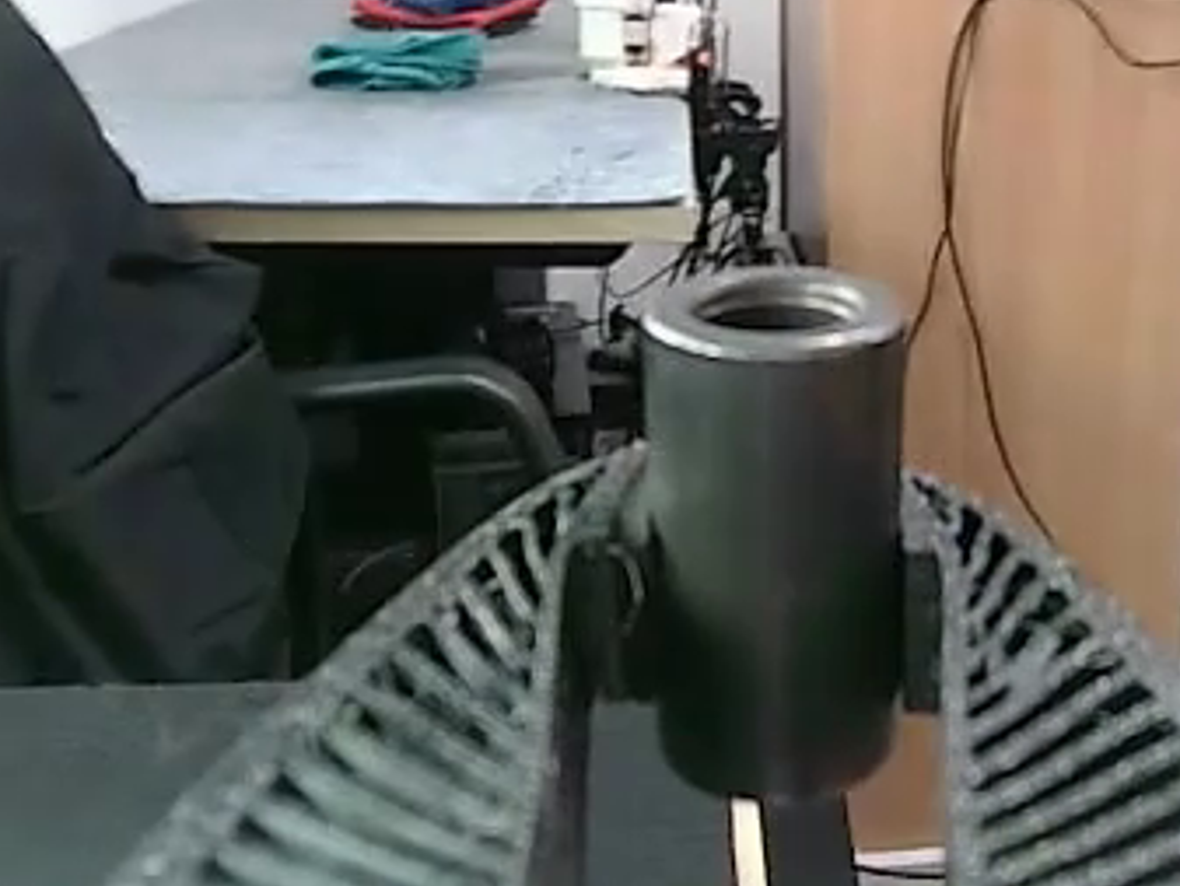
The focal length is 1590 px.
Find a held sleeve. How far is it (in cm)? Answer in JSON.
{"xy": [772, 435], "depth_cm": 11.7}
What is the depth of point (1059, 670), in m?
0.105
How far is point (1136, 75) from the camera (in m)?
1.192
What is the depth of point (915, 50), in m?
1.154
